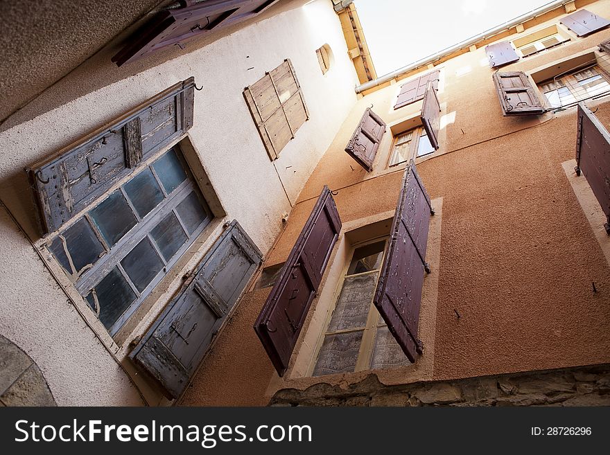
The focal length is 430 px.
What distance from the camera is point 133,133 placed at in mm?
3926

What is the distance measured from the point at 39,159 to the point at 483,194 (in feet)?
14.1

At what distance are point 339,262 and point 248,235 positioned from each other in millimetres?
1358

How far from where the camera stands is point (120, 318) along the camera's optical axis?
13.0 ft

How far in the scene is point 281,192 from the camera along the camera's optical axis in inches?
265

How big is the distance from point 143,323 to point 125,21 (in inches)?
103

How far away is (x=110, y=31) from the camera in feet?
8.57

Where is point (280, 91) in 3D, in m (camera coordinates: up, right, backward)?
(2.33, -0.42, -7.29)

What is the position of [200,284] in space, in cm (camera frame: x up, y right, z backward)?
(-61, -111, -456)

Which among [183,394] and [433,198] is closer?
[183,394]

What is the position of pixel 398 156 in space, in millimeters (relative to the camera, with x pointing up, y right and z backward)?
(1192, 1583, -7203)

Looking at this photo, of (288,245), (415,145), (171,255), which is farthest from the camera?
(415,145)

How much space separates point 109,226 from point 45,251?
776 millimetres

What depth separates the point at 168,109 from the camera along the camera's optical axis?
4.41 meters

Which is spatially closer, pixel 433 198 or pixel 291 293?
pixel 291 293

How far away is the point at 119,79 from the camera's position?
409cm

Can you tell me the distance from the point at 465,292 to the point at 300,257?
1.55 meters

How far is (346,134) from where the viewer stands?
353 inches

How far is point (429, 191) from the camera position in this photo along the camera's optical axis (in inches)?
213

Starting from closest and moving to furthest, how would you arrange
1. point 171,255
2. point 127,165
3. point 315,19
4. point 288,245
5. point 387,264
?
point 387,264 → point 127,165 → point 171,255 → point 288,245 → point 315,19

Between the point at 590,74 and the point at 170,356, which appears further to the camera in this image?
the point at 590,74

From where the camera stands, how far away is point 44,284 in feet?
10.7

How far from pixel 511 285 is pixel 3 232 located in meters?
3.95
